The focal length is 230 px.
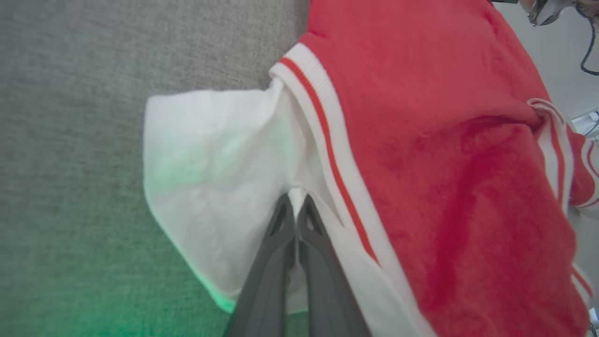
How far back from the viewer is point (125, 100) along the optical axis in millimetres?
78

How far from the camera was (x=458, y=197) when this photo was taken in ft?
0.454

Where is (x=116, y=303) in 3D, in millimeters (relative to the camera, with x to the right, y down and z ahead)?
(-58, 45, 69)

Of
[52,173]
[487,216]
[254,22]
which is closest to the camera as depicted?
[52,173]

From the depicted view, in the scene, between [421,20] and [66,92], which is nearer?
[66,92]

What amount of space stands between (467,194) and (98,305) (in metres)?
0.182

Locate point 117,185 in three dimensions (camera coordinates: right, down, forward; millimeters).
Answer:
(-60, 8, 74)

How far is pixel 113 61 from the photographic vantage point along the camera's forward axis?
0.255 feet

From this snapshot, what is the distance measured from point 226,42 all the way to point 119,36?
0.039 meters

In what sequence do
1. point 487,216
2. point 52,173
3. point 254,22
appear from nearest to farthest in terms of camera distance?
point 52,173 < point 254,22 < point 487,216

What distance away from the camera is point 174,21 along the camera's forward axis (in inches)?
3.54

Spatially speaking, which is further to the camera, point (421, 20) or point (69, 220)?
point (421, 20)

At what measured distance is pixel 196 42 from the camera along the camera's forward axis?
9.2 cm

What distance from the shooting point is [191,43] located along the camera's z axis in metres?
0.091

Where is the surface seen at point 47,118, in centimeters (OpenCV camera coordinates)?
(-7.7, -1.3, 6.6)

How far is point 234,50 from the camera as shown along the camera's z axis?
9.8cm

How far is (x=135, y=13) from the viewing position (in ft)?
0.273

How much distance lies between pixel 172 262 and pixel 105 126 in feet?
0.167

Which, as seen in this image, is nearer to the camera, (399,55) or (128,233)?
(128,233)

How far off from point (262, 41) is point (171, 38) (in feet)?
0.122

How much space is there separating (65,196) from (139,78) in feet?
0.149

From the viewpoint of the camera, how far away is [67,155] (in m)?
0.068

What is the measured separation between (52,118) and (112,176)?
0.024 m
